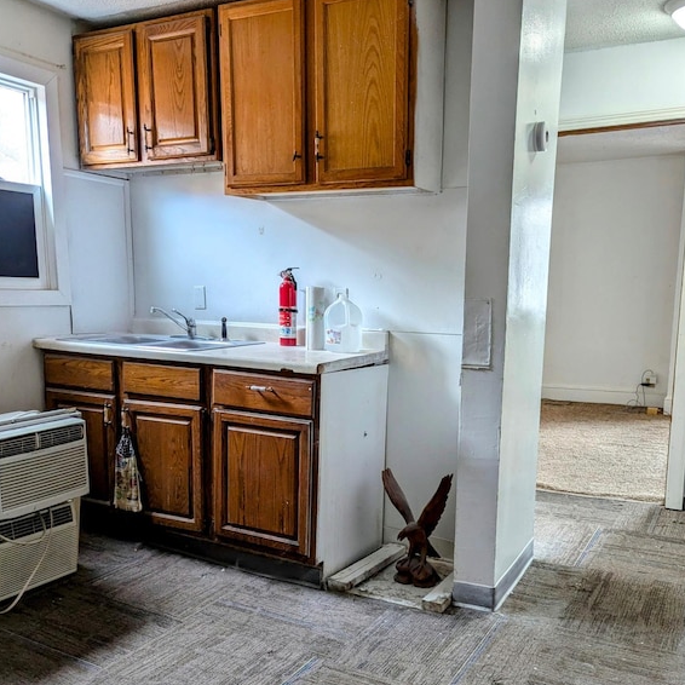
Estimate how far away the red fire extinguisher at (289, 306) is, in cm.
327.3
